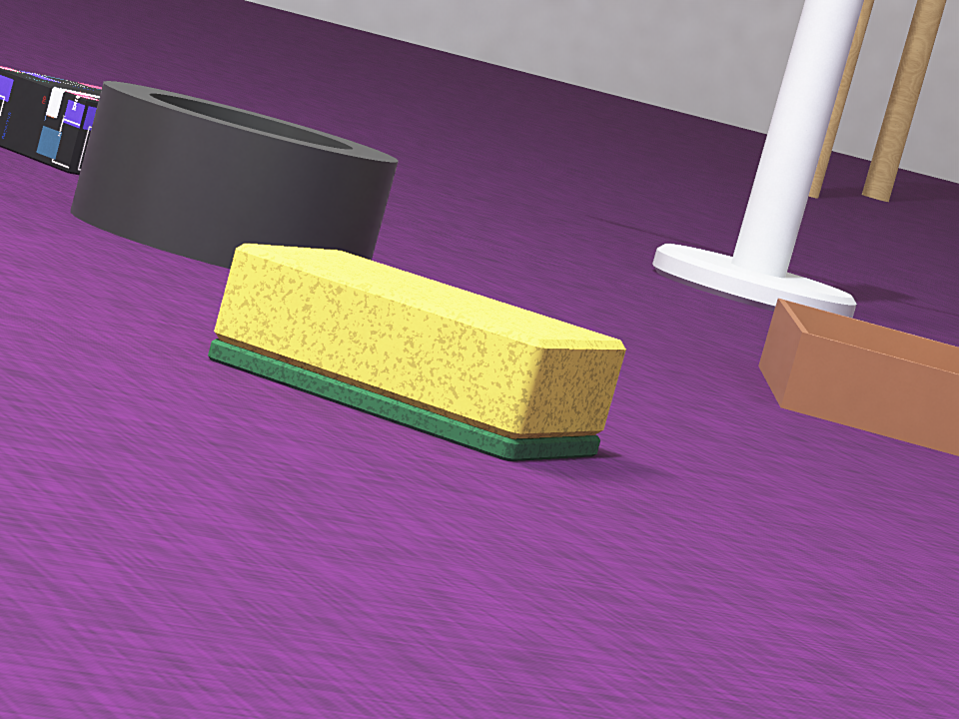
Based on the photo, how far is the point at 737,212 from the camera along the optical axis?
2.404 meters

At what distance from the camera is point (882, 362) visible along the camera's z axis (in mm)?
1190

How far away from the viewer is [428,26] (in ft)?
14.127

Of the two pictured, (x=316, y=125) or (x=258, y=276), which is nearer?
(x=258, y=276)

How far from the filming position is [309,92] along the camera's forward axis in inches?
95.97

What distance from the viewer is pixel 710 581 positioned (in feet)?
2.560

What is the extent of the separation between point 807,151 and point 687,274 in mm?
87

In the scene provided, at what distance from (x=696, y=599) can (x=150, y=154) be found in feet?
1.494

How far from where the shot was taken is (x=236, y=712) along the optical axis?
0.532 metres

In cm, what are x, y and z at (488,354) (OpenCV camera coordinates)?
(0.3, -0.1, 88.3)

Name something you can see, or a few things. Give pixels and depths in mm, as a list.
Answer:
- sponge [417,353]: 892 mm

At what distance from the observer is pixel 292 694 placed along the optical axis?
554mm

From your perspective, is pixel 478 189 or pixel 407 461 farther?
pixel 478 189

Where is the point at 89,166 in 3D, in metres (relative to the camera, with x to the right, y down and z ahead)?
(-0.139, -0.069, 1.182)

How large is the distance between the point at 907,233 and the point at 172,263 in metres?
1.736

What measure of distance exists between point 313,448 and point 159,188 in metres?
0.356

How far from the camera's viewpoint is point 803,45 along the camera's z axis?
1631 mm

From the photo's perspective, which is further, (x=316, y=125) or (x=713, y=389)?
(x=316, y=125)
